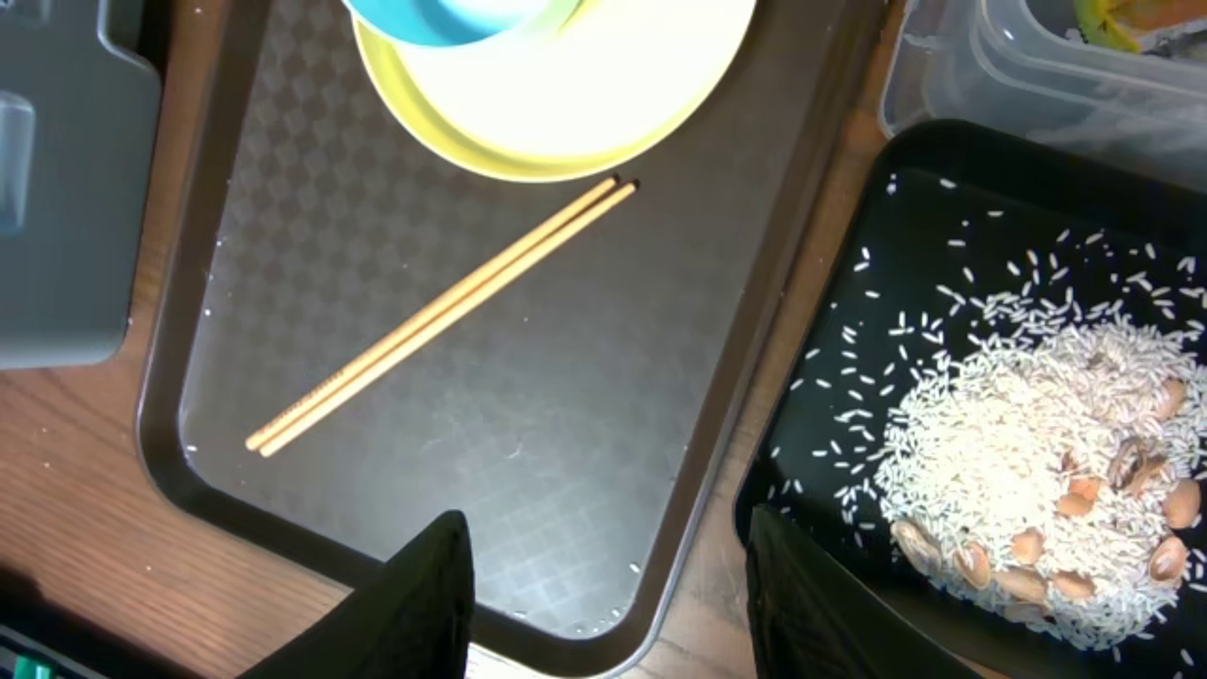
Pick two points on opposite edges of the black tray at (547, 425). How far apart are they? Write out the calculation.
Physical size ≈ 30.0 cm
Edges: (198, 148), (756, 353)
Size in the image = √((756 - 198)² + (353 - 148)²) = 594 px
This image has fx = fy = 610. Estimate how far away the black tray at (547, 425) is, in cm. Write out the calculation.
Distance from the camera = focal length × physical size / size in the image = 610 × 30.0 / 594 = 30.8 cm
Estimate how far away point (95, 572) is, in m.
0.366
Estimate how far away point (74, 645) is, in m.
0.366
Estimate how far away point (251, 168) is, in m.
0.321
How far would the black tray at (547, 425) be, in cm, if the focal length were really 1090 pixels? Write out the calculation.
Distance from the camera = focal length × physical size / size in the image = 1090 × 30.0 / 594 = 55.1 cm
